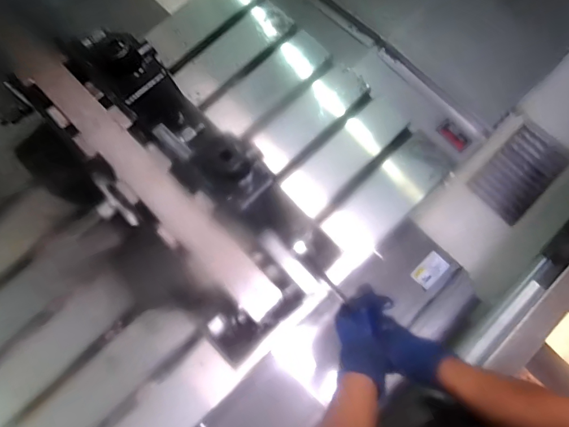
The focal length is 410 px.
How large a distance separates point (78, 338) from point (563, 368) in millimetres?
1520

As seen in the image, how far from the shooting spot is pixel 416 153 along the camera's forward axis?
71.7 centimetres

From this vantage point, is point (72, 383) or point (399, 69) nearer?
point (72, 383)

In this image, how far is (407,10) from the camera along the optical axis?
127.9 cm

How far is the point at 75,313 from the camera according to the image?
74.8 cm

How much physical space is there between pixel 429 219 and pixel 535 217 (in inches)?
19.89

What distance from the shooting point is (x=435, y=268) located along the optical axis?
963mm

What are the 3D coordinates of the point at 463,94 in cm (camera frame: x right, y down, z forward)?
(62.8, -41.4, 138.3)

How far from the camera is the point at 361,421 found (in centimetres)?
41.6

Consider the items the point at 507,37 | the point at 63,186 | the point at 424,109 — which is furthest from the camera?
the point at 507,37

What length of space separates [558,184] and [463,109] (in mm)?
457

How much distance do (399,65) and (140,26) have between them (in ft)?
3.727

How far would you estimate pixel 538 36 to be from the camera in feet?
3.694

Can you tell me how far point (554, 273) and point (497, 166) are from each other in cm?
86.1

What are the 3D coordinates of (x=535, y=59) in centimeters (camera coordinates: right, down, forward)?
(75.7, -46.2, 116.9)

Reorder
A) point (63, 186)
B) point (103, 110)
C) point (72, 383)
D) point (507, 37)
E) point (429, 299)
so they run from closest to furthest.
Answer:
point (103, 110) < point (63, 186) < point (72, 383) < point (429, 299) < point (507, 37)

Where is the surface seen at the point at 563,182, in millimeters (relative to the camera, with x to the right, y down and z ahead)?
(1021, -112, 1402)

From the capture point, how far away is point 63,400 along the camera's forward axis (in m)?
0.697

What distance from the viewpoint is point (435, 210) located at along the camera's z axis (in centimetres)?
123.0

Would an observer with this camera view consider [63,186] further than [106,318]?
No

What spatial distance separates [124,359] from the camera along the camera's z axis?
0.697 meters

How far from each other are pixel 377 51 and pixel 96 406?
852mm
